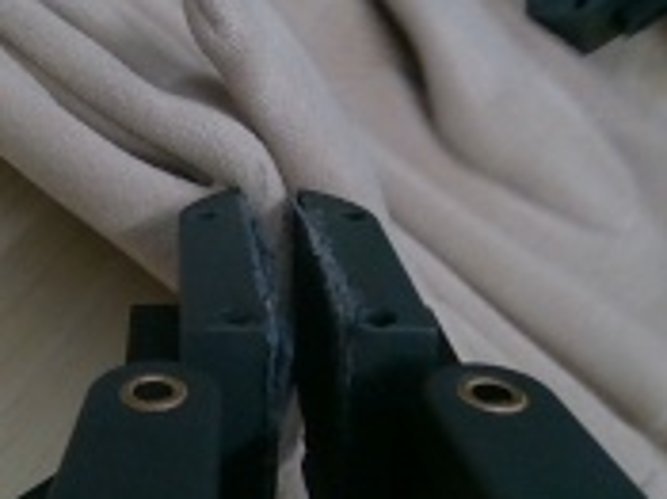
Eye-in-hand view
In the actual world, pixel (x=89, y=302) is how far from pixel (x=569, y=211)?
roughly 0.115 m

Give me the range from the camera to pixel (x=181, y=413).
About 0.068 m.

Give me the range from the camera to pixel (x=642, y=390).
I'd say 0.193 m.

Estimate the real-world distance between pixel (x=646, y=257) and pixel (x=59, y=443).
It's about 0.146 m.

